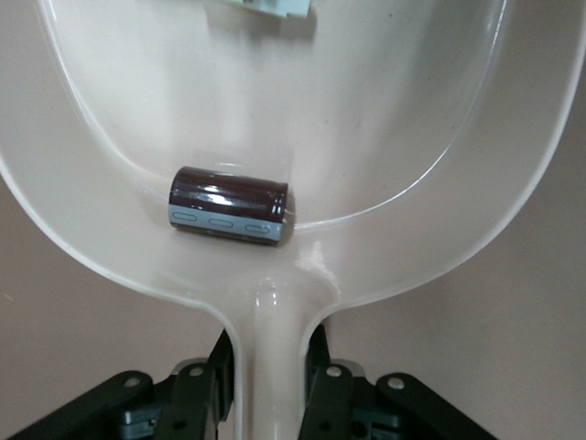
- Is the dark cylinder seen at column 228, row 205 in excess of 100 mm from the lens?
- yes
- Say how far the dark cylinder seen at column 228, row 205 is from the point at column 263, row 158. No need to be exact.
- approx. 33 mm
- How much distance separates the camera from the point at column 510, row 241? No need to be exact.
- approx. 188 mm
- What's the distance from my viewpoint to the point at column 263, row 158? No need to be exact.
- approx. 183 mm
